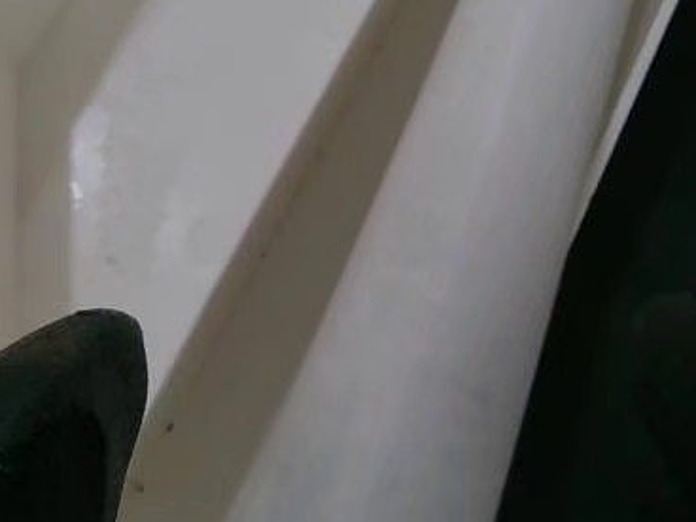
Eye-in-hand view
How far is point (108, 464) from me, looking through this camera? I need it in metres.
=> Approximately 0.085 metres.
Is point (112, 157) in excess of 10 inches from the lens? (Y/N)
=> N
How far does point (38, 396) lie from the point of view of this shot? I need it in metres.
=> 0.071 metres or so.
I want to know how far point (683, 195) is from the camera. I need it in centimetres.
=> The depth is 15.4 centimetres.
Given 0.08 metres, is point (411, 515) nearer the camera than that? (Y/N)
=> N
